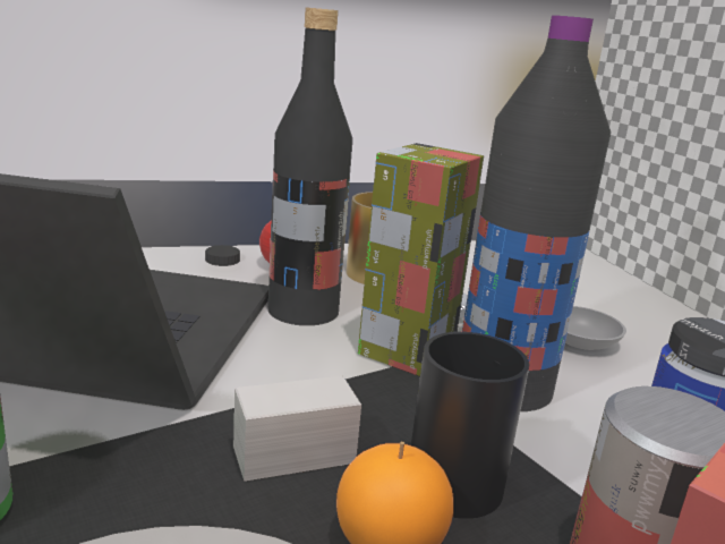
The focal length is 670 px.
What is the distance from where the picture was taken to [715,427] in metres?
0.353

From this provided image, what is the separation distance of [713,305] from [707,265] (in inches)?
1.86

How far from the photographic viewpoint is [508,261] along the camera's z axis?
0.519 meters

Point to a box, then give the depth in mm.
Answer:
[417,251], 564 mm

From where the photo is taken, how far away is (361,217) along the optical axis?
2.533 ft

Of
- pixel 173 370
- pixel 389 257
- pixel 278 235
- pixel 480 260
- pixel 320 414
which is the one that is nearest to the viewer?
pixel 320 414

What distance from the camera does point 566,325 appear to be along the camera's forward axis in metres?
0.551

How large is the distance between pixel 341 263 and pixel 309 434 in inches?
10.27

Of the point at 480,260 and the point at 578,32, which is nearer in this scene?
the point at 578,32

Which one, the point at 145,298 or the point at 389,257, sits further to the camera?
the point at 389,257

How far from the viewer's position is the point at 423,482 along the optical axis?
370 millimetres

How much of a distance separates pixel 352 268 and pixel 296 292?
0.150 metres

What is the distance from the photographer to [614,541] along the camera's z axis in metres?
0.359

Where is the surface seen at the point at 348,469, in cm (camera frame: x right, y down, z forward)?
(-0.8, 11.6, 39.0)

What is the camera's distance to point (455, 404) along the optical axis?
404mm

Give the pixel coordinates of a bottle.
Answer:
(310,187)

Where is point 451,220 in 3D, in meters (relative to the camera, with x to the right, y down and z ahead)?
(0.075, -0.043, 0.560)

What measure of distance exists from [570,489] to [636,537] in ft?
0.390

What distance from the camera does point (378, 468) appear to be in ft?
1.228

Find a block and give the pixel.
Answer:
(295, 426)

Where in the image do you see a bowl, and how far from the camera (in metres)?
(593,328), 0.717 metres
